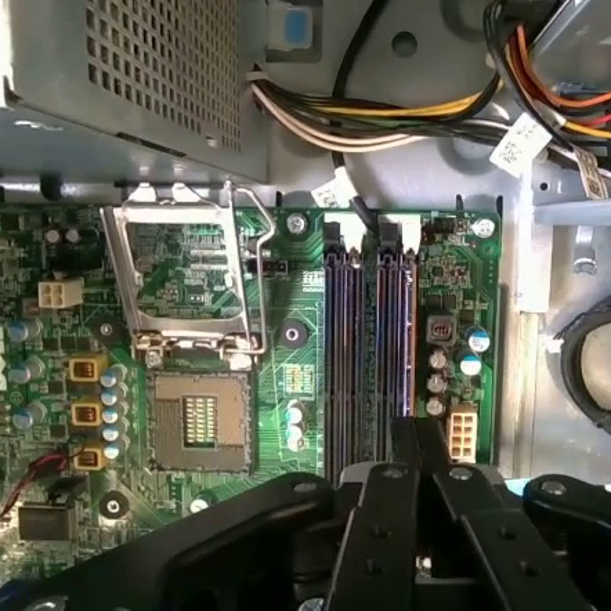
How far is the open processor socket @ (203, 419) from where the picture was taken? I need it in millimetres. 219 millimetres
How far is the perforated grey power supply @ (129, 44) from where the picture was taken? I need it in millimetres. 99 millimetres
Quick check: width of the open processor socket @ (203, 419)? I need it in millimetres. 39 millimetres
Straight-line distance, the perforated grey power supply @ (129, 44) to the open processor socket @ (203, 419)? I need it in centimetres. 15.7 centimetres
